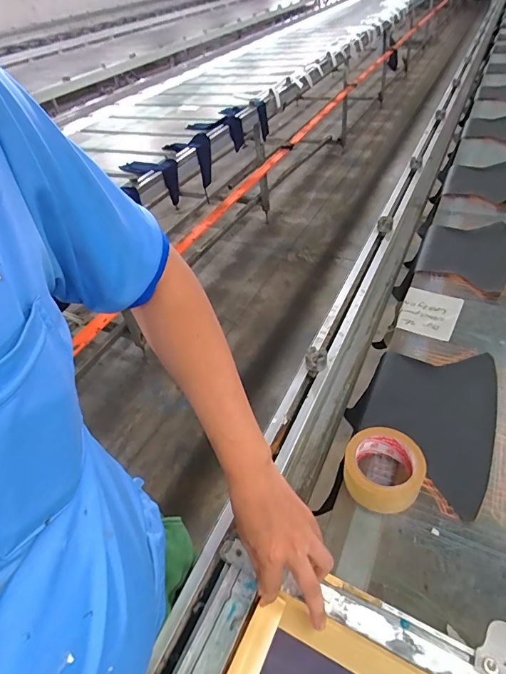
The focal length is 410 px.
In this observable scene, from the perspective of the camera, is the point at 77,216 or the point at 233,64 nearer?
the point at 77,216

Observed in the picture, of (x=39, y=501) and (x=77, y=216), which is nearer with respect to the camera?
(x=39, y=501)

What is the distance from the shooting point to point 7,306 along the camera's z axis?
0.693ft

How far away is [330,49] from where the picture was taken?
2292 millimetres

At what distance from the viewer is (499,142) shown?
52.71 inches

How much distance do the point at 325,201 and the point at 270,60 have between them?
84.1 cm

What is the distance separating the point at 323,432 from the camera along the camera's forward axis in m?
0.658

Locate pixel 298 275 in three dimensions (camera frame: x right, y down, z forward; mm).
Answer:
(244, -332, 2212)

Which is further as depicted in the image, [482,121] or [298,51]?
[298,51]

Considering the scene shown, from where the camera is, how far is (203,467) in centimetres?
144.8

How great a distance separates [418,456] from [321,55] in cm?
238.3

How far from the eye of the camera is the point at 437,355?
0.742 m

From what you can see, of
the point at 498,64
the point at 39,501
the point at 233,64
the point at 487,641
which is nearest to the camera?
the point at 39,501

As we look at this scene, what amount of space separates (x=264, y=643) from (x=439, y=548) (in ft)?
0.781

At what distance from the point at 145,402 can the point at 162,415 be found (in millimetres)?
100

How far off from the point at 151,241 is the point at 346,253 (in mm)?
2099

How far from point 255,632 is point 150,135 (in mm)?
1967

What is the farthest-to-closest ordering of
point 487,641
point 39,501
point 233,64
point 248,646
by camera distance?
point 233,64 > point 248,646 > point 487,641 > point 39,501

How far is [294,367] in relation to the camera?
69.61 inches

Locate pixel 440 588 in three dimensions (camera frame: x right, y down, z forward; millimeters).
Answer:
(217, 293, 477)

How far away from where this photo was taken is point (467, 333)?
765 mm

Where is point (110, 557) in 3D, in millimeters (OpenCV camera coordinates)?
(-98, 153, 285)

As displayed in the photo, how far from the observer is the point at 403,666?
41.3 cm
